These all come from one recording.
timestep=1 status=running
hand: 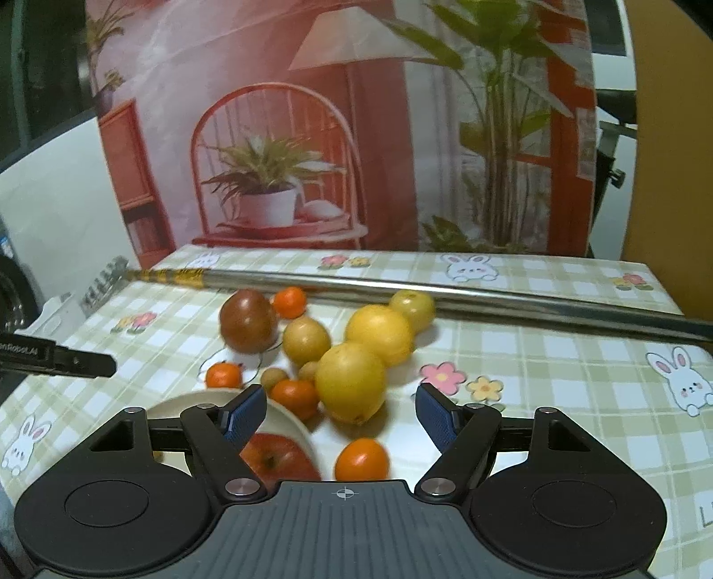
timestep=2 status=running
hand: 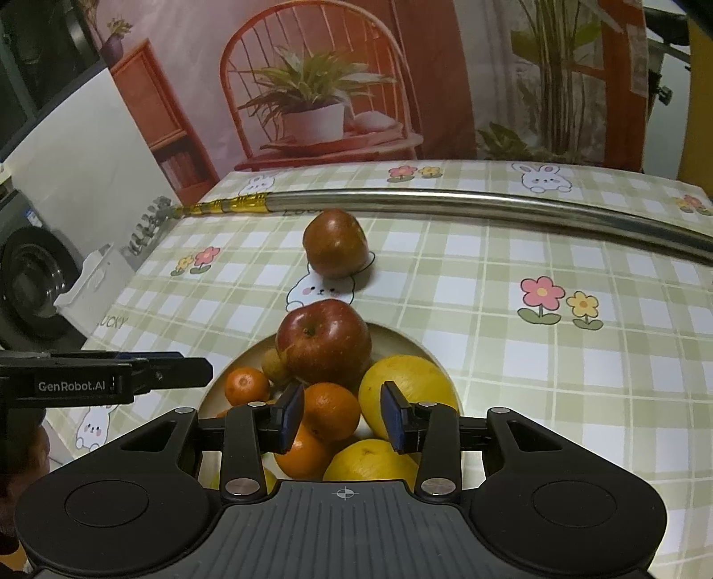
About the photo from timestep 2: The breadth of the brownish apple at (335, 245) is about 58mm.
